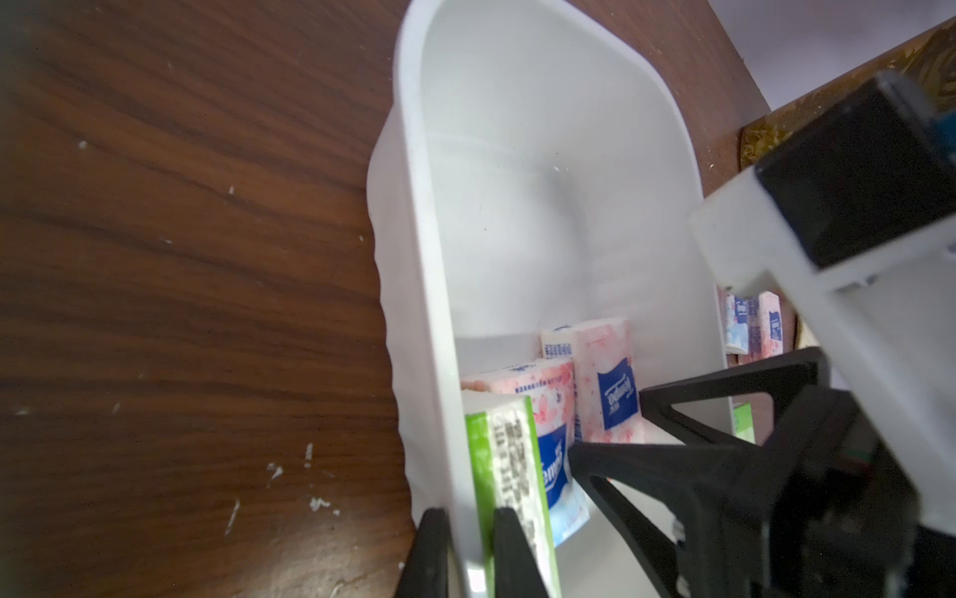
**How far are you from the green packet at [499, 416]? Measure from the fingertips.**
2.5 cm

